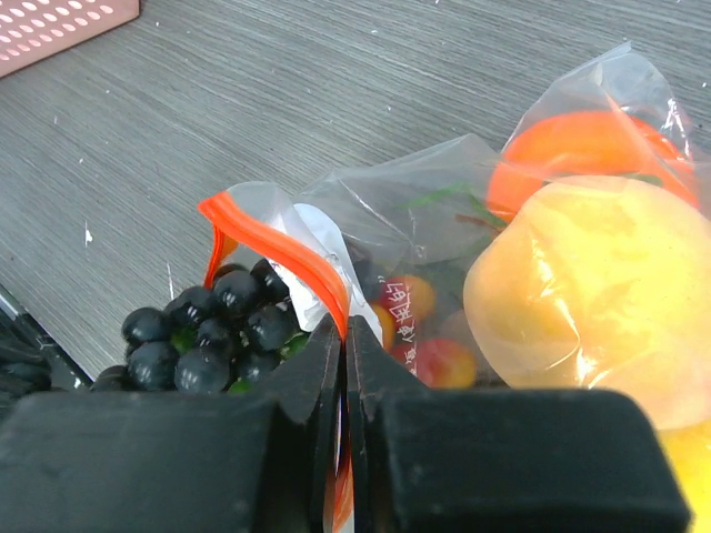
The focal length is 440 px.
Guess how far the spot at pixel [54, 91] is from the lens.
Answer:
approximately 404 mm
the depth at the spot at pixel [209, 332]?
Answer:
approximately 164 mm
Which has more distance from the camera: the spot at pixel [53, 169] or the spot at pixel [236, 151]?
Answer:
the spot at pixel [53, 169]
Give the depth of the spot at pixel [164, 243] relative to the camera.
Answer:
approximately 344 mm
